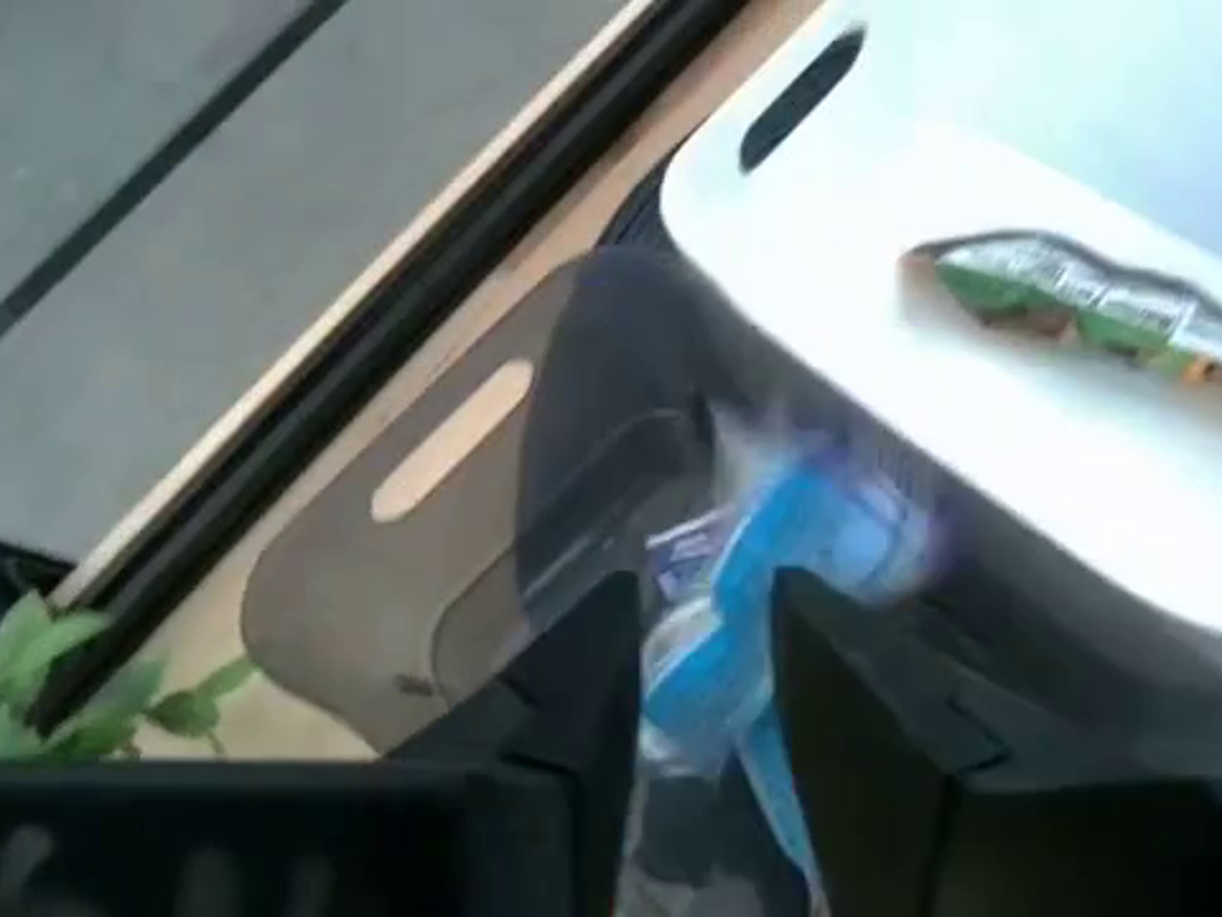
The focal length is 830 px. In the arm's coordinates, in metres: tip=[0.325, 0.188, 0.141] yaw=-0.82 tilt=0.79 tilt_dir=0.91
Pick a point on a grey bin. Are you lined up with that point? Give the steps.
Grey bin: pixel (581, 485)
Where the gripper would land if it went straight down: (754, 735)
Offset right in the image ~ -0.048 m
Offset up in the image ~ 0.075 m
Image right, in the arm's axes = (cos(yaw), sin(yaw)) = (cos(-0.82), sin(-0.82)) = (0.682, -0.731)
Image up, in the arm's axes = (-sin(yaw), cos(yaw)) = (0.731, 0.682)
Move = offset right * image right + offset up * image up = -0.048 * (0.682, -0.731) + 0.075 * (0.731, 0.682) = (0.022, 0.086) m
Target = tip + move = (0.325, 0.188) + (0.022, 0.086) = (0.347, 0.274) m
Distance to move = sqrt(0.022**2 + 0.086**2) = 0.089 m
Lined up (within 0.02 m)? 0.089 >= 0.02, so no
